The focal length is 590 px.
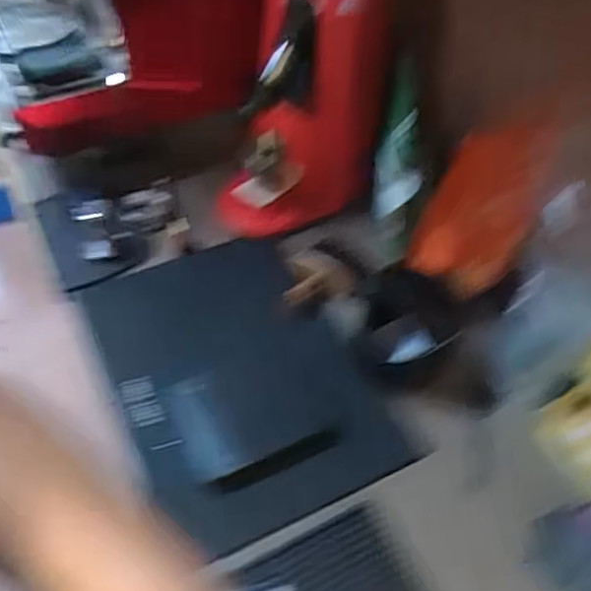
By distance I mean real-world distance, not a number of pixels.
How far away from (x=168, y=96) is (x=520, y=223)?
1.677 feet

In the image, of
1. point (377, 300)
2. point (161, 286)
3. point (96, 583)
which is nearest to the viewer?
point (96, 583)

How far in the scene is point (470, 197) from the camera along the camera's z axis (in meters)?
0.69

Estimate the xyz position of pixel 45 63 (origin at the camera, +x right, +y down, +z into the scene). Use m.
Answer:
(-0.379, -0.352, 0.887)

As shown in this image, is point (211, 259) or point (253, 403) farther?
point (211, 259)

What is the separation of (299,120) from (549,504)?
58.8 centimetres

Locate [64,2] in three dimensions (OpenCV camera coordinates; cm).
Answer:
(-41.3, -52.3, 104.4)

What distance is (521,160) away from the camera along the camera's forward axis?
657 millimetres

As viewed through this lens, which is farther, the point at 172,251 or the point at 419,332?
the point at 172,251

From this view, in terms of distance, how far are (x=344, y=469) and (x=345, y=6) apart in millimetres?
543

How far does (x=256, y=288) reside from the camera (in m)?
0.82

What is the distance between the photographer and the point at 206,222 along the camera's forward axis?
2.856ft

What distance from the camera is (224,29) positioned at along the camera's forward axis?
3.319 ft

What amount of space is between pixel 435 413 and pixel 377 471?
100 mm

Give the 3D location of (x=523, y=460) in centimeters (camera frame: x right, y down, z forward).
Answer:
(24.5, 17.8, 65.2)

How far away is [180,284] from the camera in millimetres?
820

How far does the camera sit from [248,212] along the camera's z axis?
2.830 feet

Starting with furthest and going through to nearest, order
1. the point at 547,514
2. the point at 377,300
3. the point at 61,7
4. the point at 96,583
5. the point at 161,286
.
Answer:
the point at 61,7, the point at 161,286, the point at 377,300, the point at 547,514, the point at 96,583

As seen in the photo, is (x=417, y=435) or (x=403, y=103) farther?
(x=403, y=103)

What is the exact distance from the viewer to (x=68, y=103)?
2.794ft

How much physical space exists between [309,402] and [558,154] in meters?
0.39

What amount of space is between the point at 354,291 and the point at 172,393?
0.902 ft

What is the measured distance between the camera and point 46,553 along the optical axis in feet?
0.88
